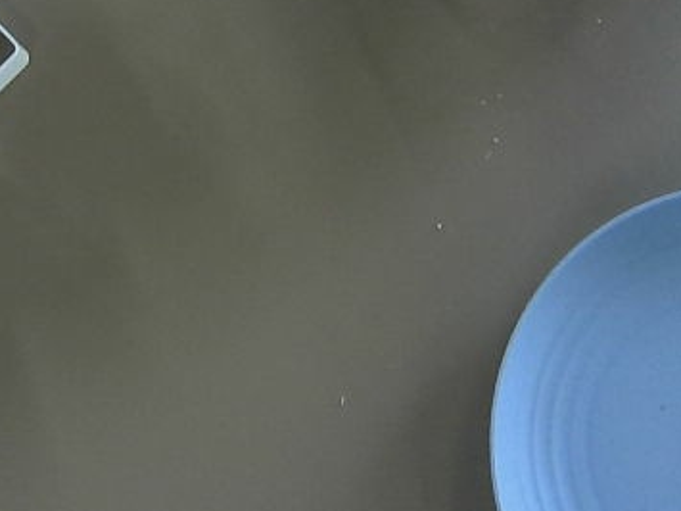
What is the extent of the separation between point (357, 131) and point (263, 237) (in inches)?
2.66

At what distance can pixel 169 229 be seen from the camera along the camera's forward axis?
0.42 meters

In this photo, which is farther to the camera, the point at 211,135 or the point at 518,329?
the point at 211,135

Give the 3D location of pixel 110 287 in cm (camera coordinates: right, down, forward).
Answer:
(-10.9, 1.5, 42.0)

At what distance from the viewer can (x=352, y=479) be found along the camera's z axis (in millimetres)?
407

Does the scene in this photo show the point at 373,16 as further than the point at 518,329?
Yes

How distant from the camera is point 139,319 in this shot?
417mm

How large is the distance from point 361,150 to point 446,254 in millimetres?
63

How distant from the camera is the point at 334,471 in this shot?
40.8 centimetres

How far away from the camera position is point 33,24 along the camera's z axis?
1.435ft

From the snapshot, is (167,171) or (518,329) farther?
(167,171)

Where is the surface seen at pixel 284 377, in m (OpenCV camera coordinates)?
(-0.026, 0.056, 0.413)

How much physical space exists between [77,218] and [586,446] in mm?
255

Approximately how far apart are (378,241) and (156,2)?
16.3 cm

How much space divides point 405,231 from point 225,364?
104 mm

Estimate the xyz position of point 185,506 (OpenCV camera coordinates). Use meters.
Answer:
(-0.070, 0.112, 0.407)

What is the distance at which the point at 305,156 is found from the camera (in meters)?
0.42

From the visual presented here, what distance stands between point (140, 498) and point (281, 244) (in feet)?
0.43

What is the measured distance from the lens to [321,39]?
0.43 metres

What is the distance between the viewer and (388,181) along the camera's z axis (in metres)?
0.42

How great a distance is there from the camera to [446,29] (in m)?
0.43
